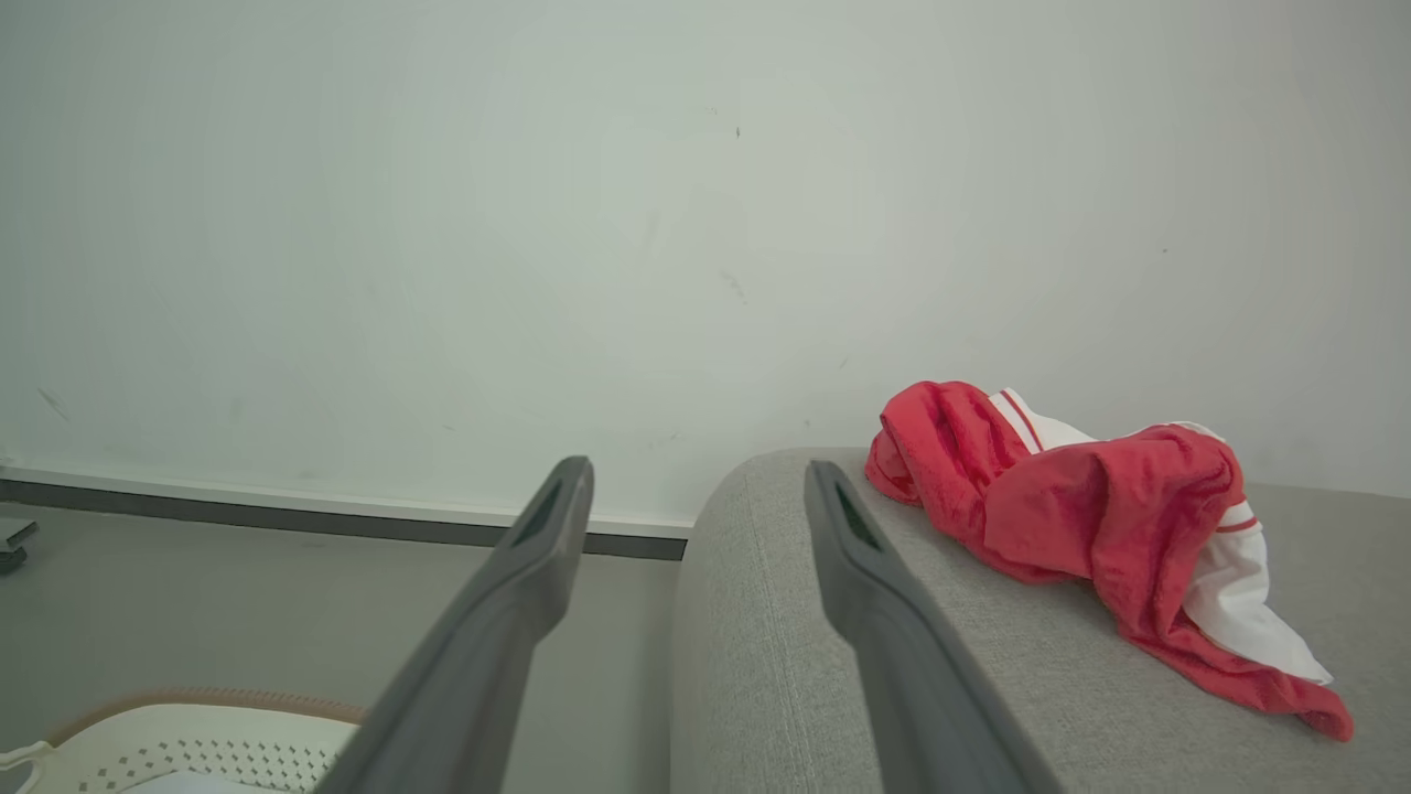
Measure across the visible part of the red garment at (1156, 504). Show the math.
Real span ≈ 10.0 cm
Endpoints: (1102, 600), (1197, 433)
Span in the image = √((1197 - 1102)² + (600 - 433)²) = 192 px
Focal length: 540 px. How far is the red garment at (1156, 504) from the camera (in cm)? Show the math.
Depth = focal length · real span / span in the image = 540 · 10.0 / 192 = 28.1 cm
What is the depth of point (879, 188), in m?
0.61
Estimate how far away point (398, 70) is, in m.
0.54
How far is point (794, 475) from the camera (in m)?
0.45
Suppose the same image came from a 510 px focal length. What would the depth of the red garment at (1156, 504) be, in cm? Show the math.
Depth = focal length · real span / span in the image = 510 · 10.0 / 192 = 26.6 cm
